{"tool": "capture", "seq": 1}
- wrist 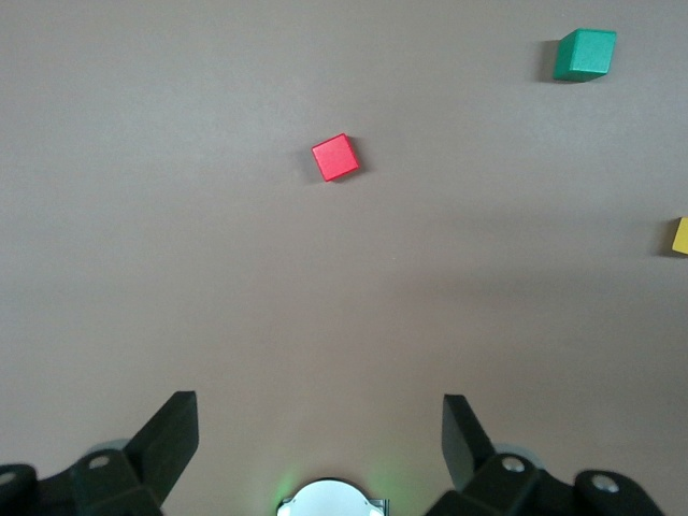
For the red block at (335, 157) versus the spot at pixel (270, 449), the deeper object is the spot at pixel (270, 449).
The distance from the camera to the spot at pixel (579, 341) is 64.8 centimeters.
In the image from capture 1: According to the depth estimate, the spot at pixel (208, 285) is 65.0 centimeters from the camera.
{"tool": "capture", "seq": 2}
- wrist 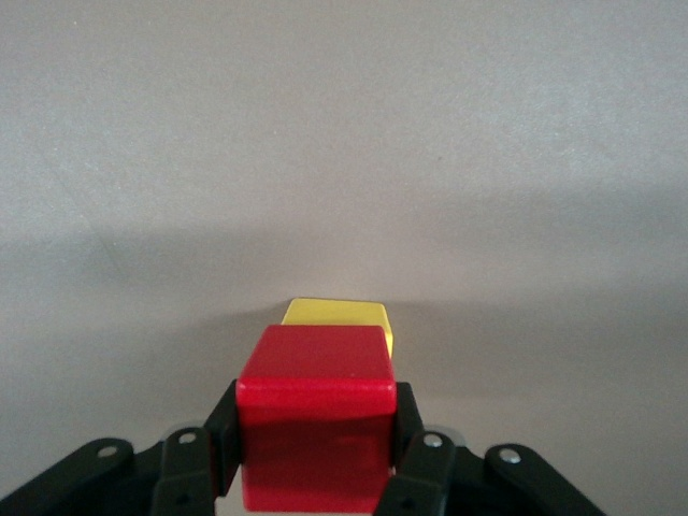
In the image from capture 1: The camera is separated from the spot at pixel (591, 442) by 68.6 centimeters.
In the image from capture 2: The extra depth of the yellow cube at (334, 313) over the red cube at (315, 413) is 8.5 centimeters.
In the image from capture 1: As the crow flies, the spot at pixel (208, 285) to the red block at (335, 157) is 28.6 centimeters.
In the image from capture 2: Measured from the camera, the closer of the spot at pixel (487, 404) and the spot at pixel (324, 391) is the spot at pixel (324, 391).
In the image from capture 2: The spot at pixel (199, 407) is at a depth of 24.1 centimeters.
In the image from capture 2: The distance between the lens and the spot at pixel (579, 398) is 23.9 centimeters.
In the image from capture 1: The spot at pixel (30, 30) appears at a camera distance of 57.4 centimeters.
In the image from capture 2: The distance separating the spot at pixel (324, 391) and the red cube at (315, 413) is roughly 0.7 centimeters.
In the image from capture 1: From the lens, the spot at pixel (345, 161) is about 54.8 centimeters away.
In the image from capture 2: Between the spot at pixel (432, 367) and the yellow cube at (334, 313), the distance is 6.9 centimeters.
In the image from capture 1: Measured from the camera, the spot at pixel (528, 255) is 62.1 centimeters away.
